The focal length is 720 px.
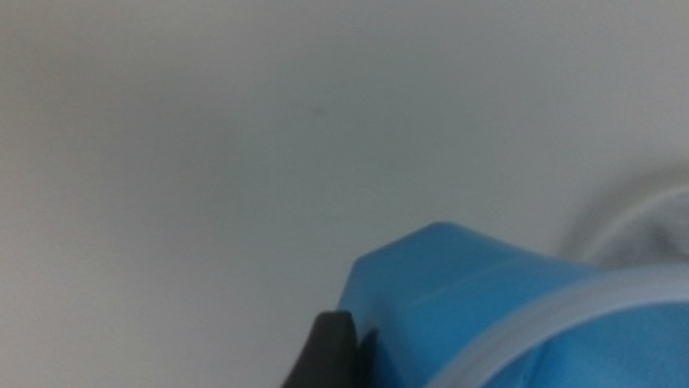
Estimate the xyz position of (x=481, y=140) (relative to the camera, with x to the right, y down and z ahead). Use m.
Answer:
(0.041, -0.016, 0.212)

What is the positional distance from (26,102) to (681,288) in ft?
0.644

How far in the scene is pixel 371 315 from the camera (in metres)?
0.202

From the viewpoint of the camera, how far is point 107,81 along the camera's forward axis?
0.195 meters

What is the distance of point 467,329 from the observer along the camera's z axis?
16.5 cm

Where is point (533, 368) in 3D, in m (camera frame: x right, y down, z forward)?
(0.044, 0.040, 0.166)

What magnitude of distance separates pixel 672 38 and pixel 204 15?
0.458ft

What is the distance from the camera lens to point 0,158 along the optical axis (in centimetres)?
19.2

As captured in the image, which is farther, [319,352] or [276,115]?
[276,115]

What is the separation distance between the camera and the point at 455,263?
0.678 feet

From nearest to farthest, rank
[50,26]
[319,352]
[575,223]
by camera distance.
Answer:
[319,352] → [50,26] → [575,223]

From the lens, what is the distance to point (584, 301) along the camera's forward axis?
0.172 metres

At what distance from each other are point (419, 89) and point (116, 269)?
0.324 ft

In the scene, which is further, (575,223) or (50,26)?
(575,223)

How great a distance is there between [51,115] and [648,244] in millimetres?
177

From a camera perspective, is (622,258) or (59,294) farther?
(622,258)

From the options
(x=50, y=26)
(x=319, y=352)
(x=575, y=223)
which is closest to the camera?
(x=319, y=352)

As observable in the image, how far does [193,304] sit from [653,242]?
139mm

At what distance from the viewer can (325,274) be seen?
0.680ft

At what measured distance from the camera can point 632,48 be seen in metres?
0.217

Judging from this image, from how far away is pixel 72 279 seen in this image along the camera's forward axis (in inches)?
7.73

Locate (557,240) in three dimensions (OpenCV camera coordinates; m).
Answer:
(0.064, 0.014, 0.216)

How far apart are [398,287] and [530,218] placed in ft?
0.154
